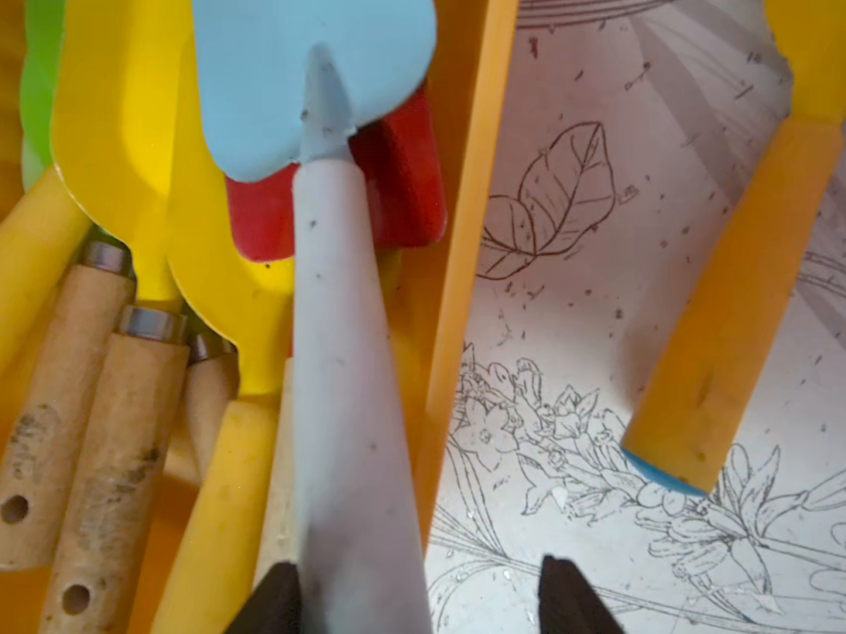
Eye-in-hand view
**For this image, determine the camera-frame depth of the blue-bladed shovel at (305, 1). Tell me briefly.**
It's about 12.0cm away.

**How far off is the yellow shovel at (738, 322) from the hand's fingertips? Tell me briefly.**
10.6cm.

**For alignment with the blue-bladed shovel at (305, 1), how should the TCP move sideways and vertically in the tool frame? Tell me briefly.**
Jog 2.8cm left and 9.1cm up.

